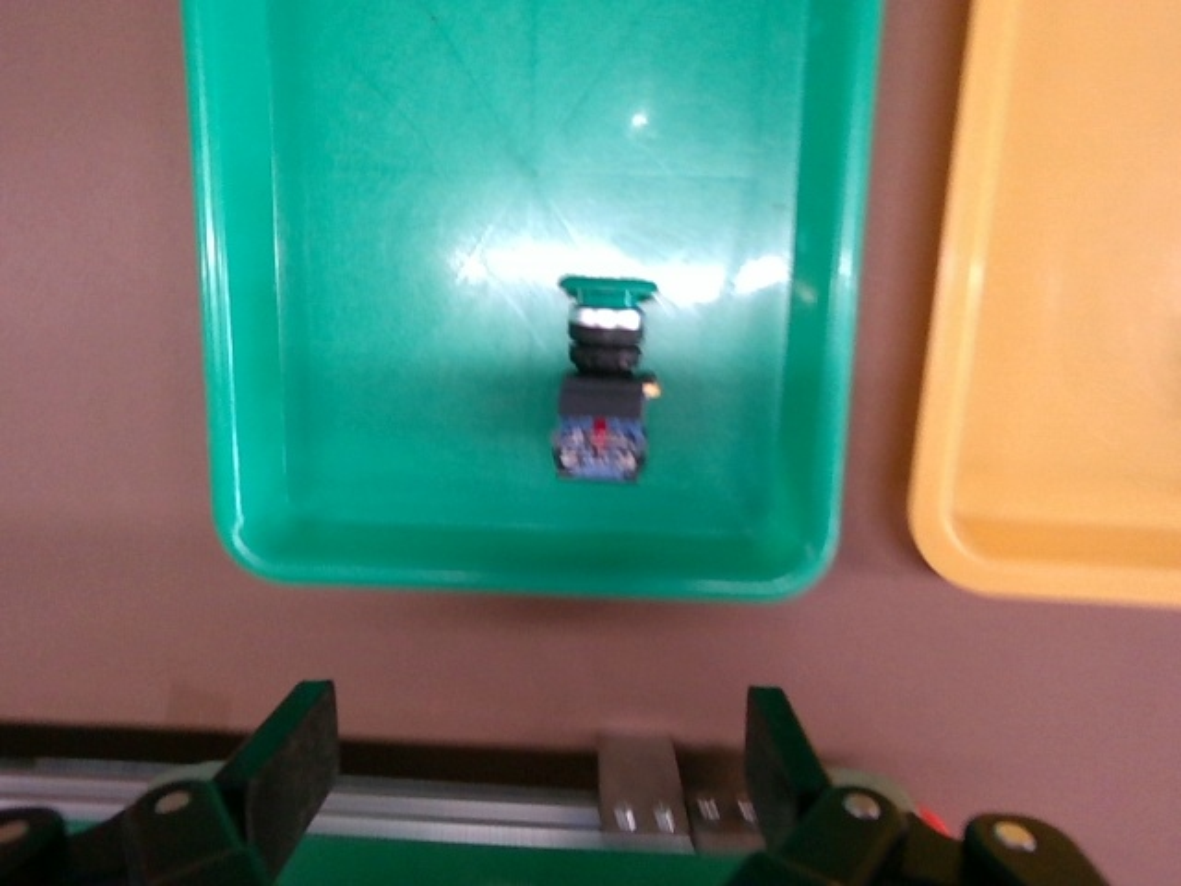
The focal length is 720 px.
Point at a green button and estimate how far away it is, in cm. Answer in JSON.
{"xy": [600, 381], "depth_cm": 27.1}
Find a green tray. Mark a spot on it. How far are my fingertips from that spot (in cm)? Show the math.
Where the fingertips would meet: at (548, 706), depth ≈ 16.4 cm
Green tray: at (369, 277), depth ≈ 29.5 cm
Forward = object depth − fingertip depth = 29.5 − 16.4 = 13.1 cm
Right of the fingertips ≈ -8.3 cm
Down from the fingertips ≈ -12.9 cm
Total distance = √(forward² + right² + down²) = √(13.1² + (-8.3)² + (-12.9)²) = 20.2 cm
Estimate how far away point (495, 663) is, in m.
0.322
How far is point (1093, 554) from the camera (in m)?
0.292
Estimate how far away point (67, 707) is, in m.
0.331
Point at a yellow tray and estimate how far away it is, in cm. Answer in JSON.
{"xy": [1071, 370], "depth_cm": 29.3}
